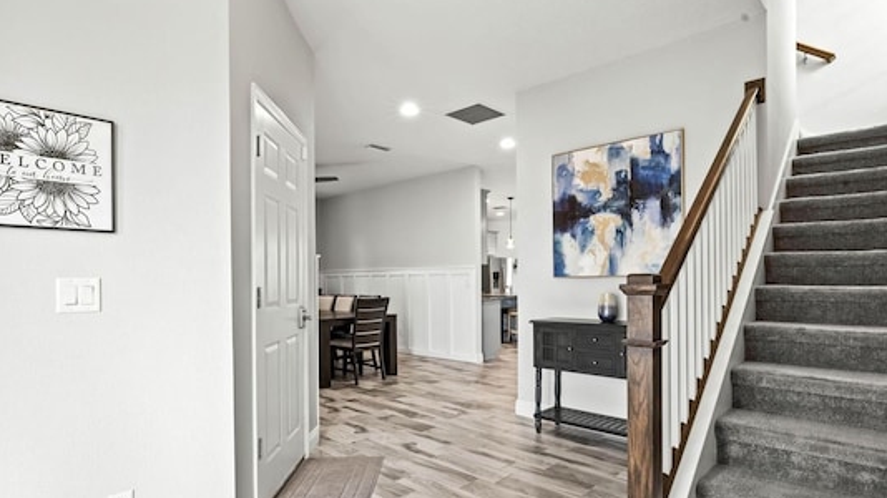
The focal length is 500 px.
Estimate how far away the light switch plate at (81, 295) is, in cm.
176.3
